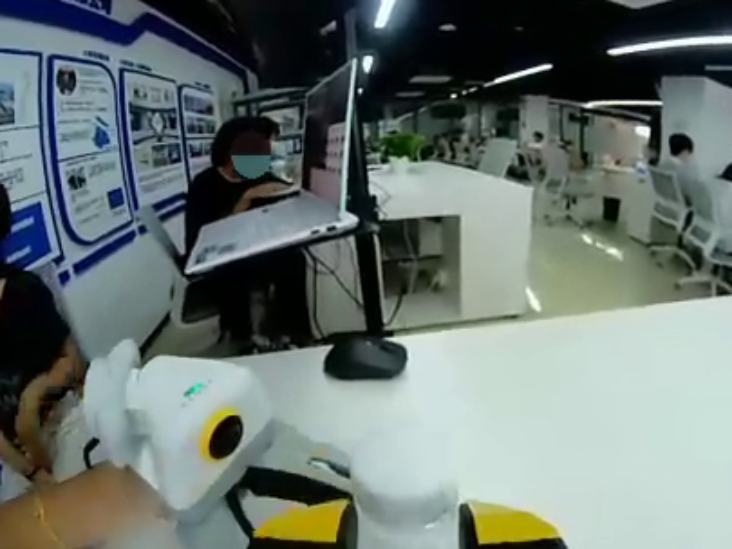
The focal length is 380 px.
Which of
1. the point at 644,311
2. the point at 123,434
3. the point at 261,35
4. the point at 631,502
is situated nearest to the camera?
the point at 123,434

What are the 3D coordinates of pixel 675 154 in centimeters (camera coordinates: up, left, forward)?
(118.3, -258.8, 240.3)

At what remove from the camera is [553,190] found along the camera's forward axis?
4.242 m

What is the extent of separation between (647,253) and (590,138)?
7.060 feet

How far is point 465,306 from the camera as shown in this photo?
205.1 centimetres

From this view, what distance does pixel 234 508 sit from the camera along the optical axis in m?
0.163

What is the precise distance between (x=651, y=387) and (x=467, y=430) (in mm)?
236

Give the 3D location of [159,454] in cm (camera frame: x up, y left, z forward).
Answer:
(-7.1, 8.9, 13.1)

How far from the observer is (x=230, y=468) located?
0.519ft

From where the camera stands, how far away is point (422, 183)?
2.159m

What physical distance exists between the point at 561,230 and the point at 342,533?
4444mm

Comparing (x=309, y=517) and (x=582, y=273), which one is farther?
(x=582, y=273)

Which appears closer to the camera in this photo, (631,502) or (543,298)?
(631,502)

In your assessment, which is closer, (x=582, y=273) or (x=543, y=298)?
(x=543, y=298)

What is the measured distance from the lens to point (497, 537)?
0.235 ft

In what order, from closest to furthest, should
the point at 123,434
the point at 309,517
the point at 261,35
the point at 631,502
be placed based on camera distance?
the point at 309,517
the point at 123,434
the point at 631,502
the point at 261,35

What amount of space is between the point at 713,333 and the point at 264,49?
3.699 feet

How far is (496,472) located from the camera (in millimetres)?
280

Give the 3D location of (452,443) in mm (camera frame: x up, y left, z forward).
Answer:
(-154, -79, 321)

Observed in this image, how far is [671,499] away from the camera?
20.1 centimetres

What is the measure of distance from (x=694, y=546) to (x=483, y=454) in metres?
0.214

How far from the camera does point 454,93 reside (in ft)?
16.160

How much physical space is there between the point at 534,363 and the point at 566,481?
0.183 metres
